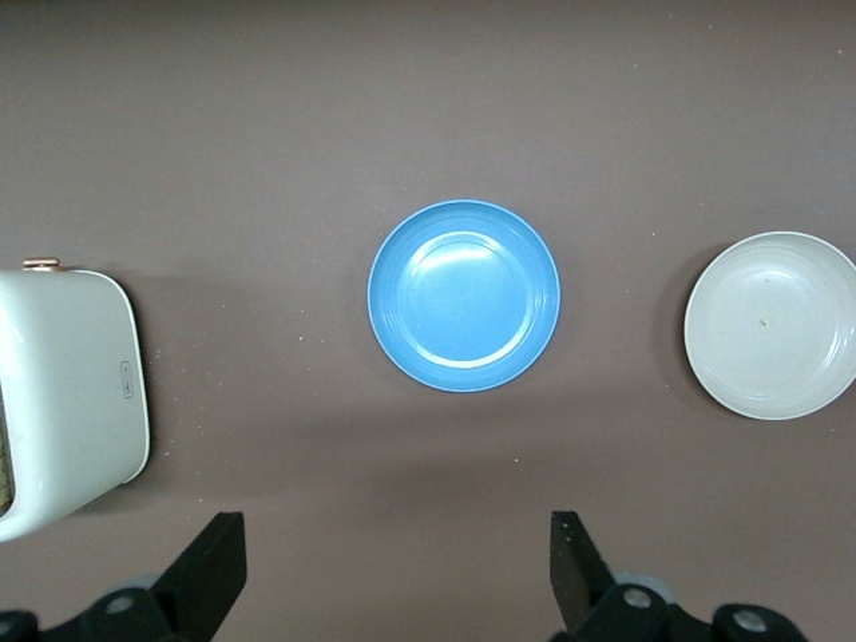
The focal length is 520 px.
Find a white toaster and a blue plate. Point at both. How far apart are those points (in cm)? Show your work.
White toaster: pixel (72, 411), depth: about 44.1 cm
Blue plate: pixel (464, 277), depth: about 54.7 cm
Offset across the image: about 36.5 cm
Depth offset = 54.7 - 44.1 = 10.6 cm
Distance = sqrt(offset across the image^2 + depth offset^2) = sqrt(36.5^2 + 10.6^2) = 38.0 cm
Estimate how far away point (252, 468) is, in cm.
57.1
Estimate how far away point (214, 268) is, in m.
0.56
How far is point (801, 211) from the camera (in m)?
0.55
